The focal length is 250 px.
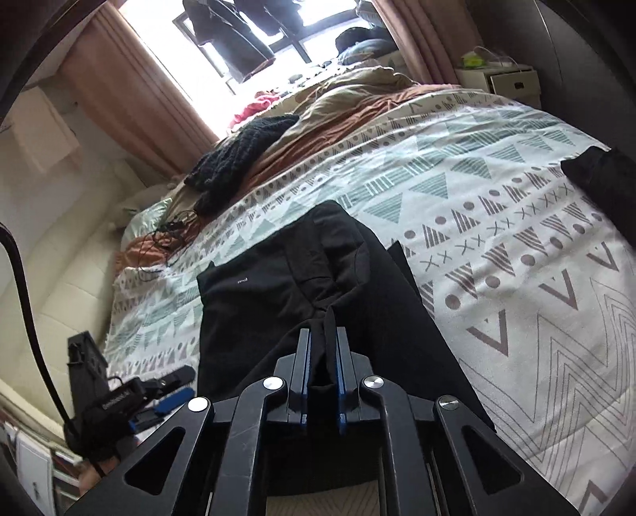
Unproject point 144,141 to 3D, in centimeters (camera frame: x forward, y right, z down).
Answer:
(117.7, -121.4, -91.6)

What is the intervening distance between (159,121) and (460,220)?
174.5 centimetres

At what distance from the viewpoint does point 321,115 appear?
0.76 m

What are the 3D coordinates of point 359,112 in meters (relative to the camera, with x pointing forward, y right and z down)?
(0.711, 0.133, -0.558)

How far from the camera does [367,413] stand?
2.64 inches

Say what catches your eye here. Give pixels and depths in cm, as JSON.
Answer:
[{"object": "black knit", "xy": [239, 159], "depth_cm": 78.6}, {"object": "black clothes", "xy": [278, 302], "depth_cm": 22.6}]

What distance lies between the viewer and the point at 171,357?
1.307 feet

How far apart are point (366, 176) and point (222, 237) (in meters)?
0.44

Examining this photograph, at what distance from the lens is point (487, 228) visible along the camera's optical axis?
0.22m

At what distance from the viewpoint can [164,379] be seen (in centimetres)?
18.4

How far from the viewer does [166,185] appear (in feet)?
4.33

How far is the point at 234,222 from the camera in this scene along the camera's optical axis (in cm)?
66.4

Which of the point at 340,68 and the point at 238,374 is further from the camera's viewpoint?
the point at 340,68

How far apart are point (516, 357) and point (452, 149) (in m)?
0.37

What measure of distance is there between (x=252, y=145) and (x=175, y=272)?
531mm

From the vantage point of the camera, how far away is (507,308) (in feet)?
0.53

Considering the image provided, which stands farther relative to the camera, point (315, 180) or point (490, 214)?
point (315, 180)

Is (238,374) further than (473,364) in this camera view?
Yes
